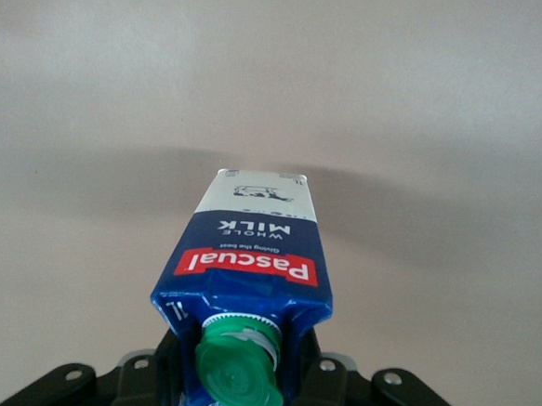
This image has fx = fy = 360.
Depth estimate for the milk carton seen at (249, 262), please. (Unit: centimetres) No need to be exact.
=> about 14 cm
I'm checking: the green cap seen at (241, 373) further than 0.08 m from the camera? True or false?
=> true
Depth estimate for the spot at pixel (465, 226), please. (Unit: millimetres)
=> about 470 mm
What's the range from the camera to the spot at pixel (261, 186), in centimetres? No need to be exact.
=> about 24 cm
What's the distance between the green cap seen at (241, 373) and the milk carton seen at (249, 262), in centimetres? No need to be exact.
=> about 4 cm
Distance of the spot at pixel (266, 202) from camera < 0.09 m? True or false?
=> false
